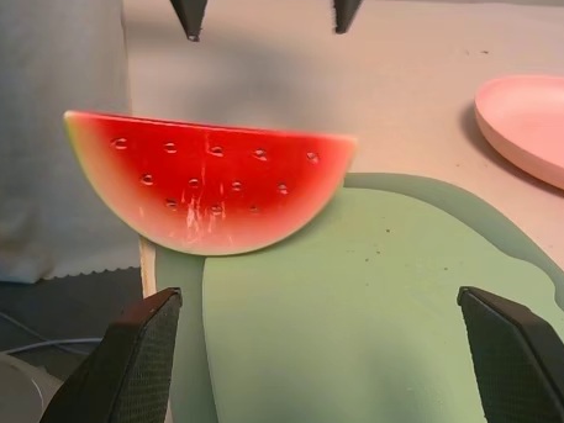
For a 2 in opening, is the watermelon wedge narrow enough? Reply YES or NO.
NO

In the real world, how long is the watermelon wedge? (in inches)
4.8

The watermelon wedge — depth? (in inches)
9.9

